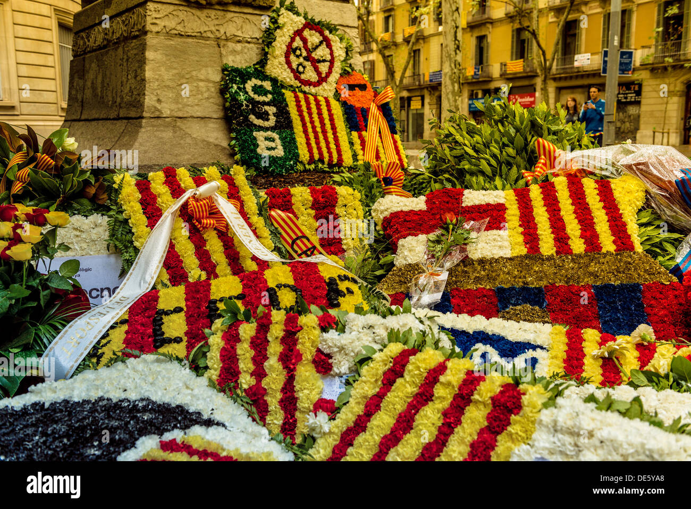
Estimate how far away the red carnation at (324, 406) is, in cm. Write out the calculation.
Edges: (312, 408), (336, 408)
True size ≈ 7.9 cm
Apparent size = 336 - 312 = 24 px
Focal length ≈ 530 px
Depth = focal length * true size / apparent size = 530 * 7.9 / 24 = 174.5 cm
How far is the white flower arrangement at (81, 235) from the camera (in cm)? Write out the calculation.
Edges: (57, 235), (108, 235)
True size ≈ 26.8 cm
Apparent size = 108 - 57 = 51 px
Depth = focal length * true size / apparent size = 530 * 26.8 / 51 = 278.5 cm
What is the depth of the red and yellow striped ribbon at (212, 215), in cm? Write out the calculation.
Edges: (187, 206), (236, 206)
True size ≈ 26.5 cm
Apparent size = 236 - 187 = 49 px
Depth = focal length * true size / apparent size = 530 * 26.5 / 49 = 286.6 cm
